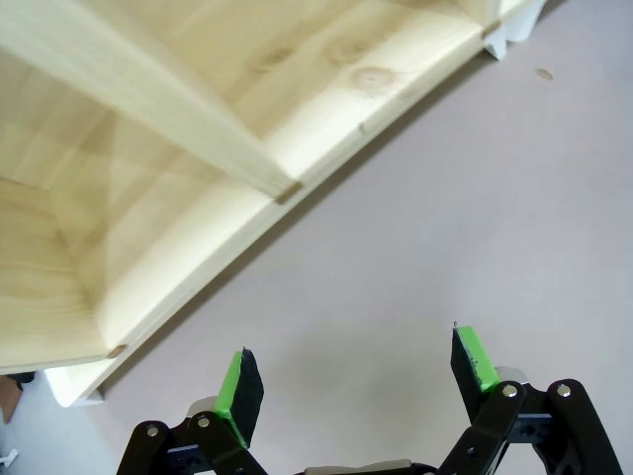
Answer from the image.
Prompt: What is the distance between the camera and point (294,64)? Give it in millimeters.
Response: 222 mm

Prompt: What is the distance between the camera and point (475,21)? Give it in millimeters.
Response: 191 mm

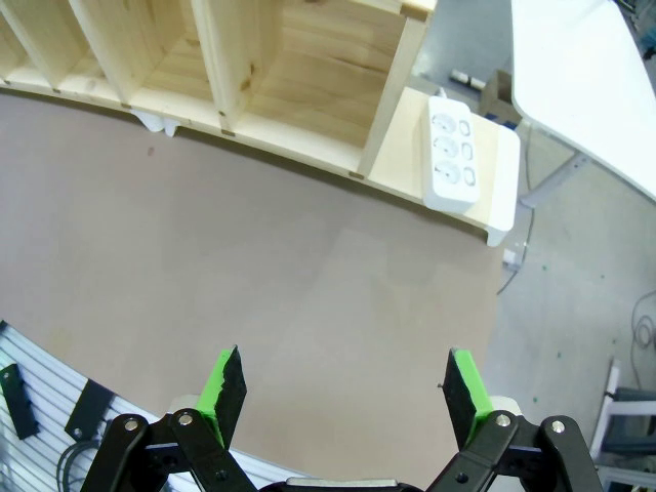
Prompt: What is the distance between the camera and point (228,49)? Give it in millimeters.
Response: 367 mm

Prompt: What is the distance between the camera and point (478,241)? Give it in millimeters.
Response: 555 mm

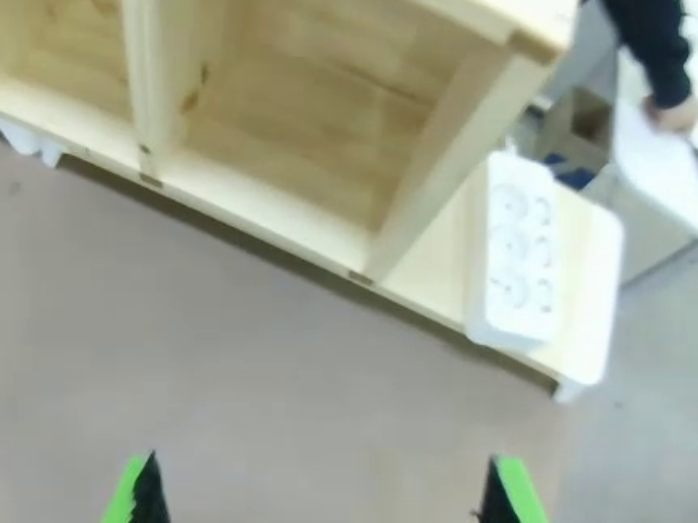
Prompt: What is the distance between the camera and point (344,507)? Give it in millimeters.
Response: 460 mm

Prompt: What is the distance between the camera and point (634,381)? Give it in millimeters.
Response: 1707 mm

